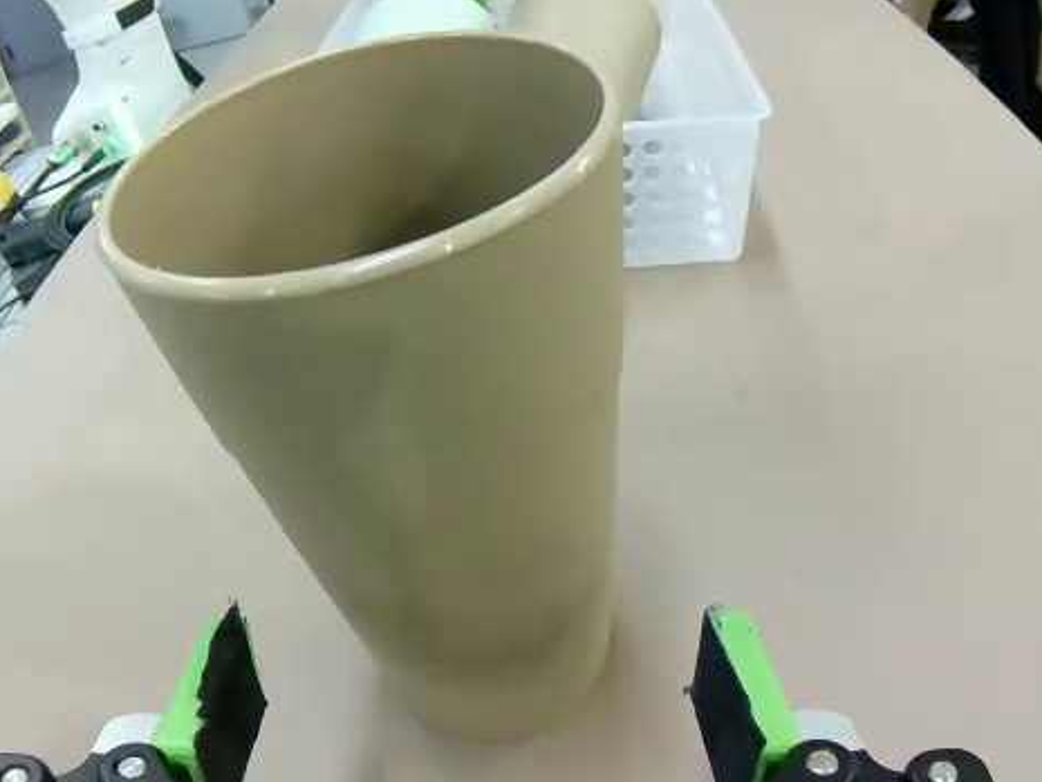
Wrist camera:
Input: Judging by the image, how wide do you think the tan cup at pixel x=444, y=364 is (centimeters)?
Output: ~6.9 cm.
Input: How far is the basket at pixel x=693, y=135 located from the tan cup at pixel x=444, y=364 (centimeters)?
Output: ~22.4 cm.
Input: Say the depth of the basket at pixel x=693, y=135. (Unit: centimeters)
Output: ~29.0 cm.
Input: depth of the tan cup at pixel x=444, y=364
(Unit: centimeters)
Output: ~10.6 cm.
